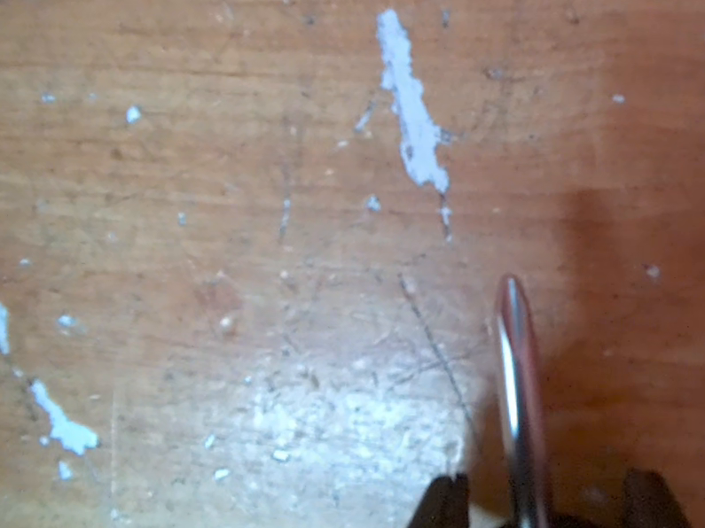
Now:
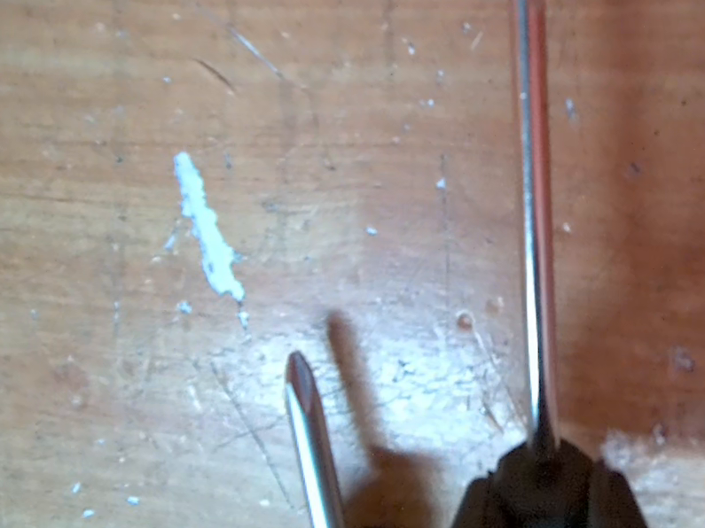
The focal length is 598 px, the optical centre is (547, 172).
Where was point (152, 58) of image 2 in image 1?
out of view
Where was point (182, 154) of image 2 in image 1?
[388, 12]
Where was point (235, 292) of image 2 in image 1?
[437, 183]
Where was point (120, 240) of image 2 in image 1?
[299, 122]
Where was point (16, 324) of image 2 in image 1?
[157, 232]
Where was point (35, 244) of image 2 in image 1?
[192, 131]
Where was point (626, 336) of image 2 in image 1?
out of view
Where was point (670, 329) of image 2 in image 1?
out of view
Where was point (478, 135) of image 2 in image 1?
out of view
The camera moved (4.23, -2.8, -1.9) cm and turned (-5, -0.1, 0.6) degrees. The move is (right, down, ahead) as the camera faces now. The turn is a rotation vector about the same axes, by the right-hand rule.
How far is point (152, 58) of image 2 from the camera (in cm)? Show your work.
Match in image 1: out of view, so can't triangulate
Estimated depth ≈ 10.7 cm
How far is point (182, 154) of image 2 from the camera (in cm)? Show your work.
Match in image 1: (388, 12)
Lens distortion: small, but non-square pixels can throw off triangulation
Estimated depth ≈ 11.0 cm
